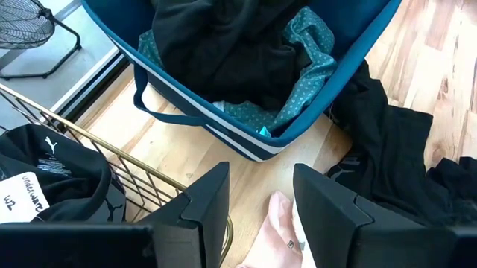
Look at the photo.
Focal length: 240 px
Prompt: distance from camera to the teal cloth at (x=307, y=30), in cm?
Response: 33.2 centimeters

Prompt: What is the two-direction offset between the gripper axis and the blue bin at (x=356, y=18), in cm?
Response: Right 15.6 centimeters; up 9.7 centimeters

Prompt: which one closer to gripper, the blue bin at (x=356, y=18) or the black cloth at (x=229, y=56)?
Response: The black cloth

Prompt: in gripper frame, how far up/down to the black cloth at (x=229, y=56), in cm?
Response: Up 4.6 centimeters

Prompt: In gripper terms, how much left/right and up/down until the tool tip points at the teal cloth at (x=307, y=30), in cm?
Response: Right 8.2 centimeters; up 7.9 centimeters

